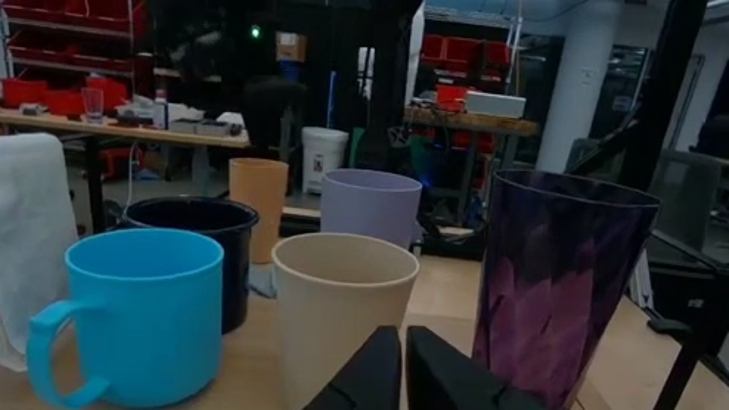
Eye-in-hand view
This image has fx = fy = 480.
[request] Would the test x < width / 2 evaluate to true for the light blue mug?
[reply] yes
[request] To get the light blue mug more centred, should the arm rotate the camera a bit left?
[reply] yes
[request] Suppose the image is cut down the middle and the two halves trade places. Would the handle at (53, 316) then sit in the right-hand half?
[reply] yes
